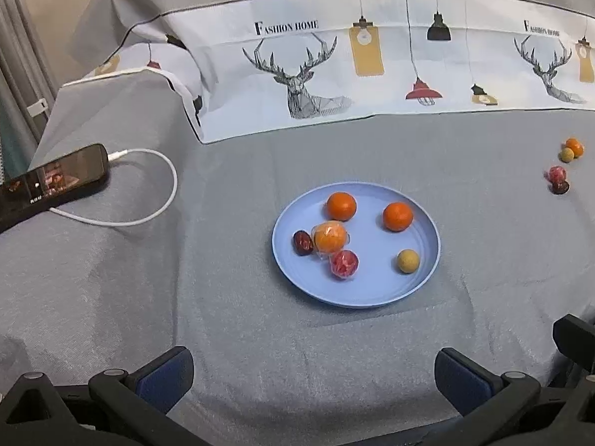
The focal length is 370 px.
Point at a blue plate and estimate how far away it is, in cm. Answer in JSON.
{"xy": [378, 284], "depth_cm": 41.8}
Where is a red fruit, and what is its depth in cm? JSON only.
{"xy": [342, 262], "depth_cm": 41.1}
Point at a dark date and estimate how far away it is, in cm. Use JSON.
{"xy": [303, 246], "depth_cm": 44.1}
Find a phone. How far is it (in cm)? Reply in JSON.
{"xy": [78, 174], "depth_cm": 31.2}
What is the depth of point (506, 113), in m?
0.656
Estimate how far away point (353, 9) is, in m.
0.629
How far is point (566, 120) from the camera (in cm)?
64.6
